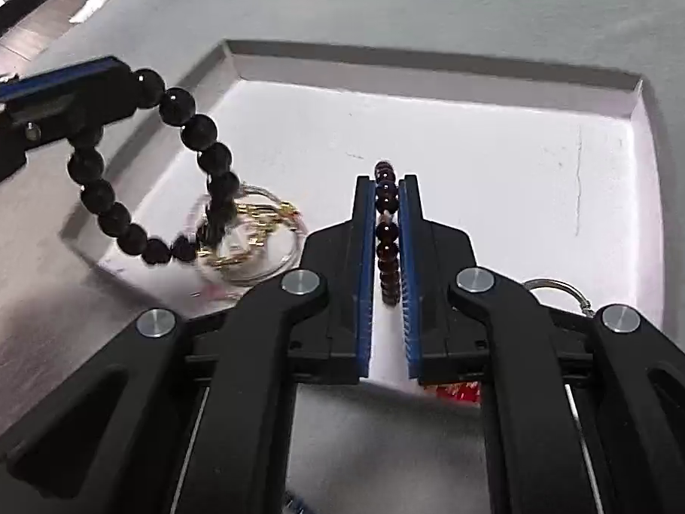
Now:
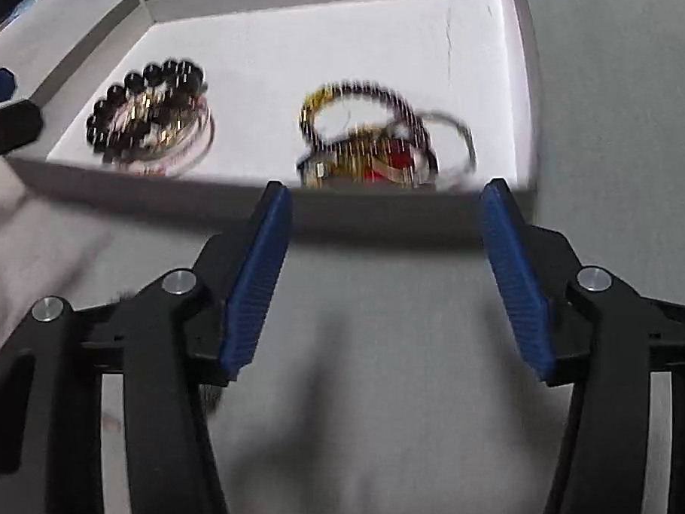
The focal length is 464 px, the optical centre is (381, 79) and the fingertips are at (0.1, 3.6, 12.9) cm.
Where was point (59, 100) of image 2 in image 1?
[135, 167]
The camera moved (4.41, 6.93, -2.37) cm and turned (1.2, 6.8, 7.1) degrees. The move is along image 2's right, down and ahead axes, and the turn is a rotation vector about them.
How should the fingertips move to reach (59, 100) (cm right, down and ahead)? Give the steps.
Same point in image 1: (135, 167)
Lens distortion: too large to triangulate
Estimated depth ≈ 26.1 cm
Right of the camera ≈ -22.0 cm
Down from the camera ≈ 1.4 cm
Offset = (right, down, depth) − fingertips = (-22.0, 1.4, 26.1) − (0.1, 3.6, 12.9) = (-22.1, -2.2, 13.2) cm
Between the fingers? no
